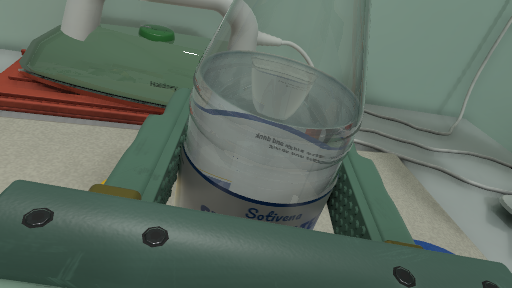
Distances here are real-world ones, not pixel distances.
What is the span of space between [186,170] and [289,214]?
3.9cm

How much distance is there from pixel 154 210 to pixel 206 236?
0.040 ft

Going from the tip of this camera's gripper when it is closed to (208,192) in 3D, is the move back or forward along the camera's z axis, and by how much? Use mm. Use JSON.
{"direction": "back", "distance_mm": 50}

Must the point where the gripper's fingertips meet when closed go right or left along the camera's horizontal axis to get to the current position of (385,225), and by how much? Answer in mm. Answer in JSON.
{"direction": "right", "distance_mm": 37}

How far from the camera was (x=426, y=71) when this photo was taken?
0.57m

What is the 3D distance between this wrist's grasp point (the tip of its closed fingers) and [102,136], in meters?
0.21

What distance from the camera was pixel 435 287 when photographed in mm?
63

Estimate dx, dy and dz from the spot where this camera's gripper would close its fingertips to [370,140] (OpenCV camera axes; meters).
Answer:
(0.170, 0.005, 0.313)

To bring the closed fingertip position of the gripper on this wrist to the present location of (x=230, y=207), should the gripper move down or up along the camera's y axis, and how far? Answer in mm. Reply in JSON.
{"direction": "down", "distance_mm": 31}

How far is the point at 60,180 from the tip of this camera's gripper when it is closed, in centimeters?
18.8

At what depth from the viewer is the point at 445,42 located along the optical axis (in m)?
0.54

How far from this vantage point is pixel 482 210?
14.95 inches

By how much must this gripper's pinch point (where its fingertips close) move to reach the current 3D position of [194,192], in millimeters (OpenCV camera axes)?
(-23, 27, -45)

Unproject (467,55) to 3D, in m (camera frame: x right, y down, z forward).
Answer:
(0.386, -0.161, 0.566)

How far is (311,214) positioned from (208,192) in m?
0.04

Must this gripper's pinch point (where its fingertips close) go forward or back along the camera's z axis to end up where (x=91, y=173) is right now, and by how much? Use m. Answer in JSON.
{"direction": "forward", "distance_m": 0.109}

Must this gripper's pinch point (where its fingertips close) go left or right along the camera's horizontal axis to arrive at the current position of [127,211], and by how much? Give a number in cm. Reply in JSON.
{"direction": "left", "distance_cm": 2.7}

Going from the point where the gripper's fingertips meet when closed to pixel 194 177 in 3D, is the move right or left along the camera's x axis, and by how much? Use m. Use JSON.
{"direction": "left", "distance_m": 0.023}

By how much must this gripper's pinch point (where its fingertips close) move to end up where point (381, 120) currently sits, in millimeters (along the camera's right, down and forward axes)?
(216, -30, 386)

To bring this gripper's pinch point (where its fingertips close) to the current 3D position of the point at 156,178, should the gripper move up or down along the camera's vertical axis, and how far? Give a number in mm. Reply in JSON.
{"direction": "down", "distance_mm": 20}
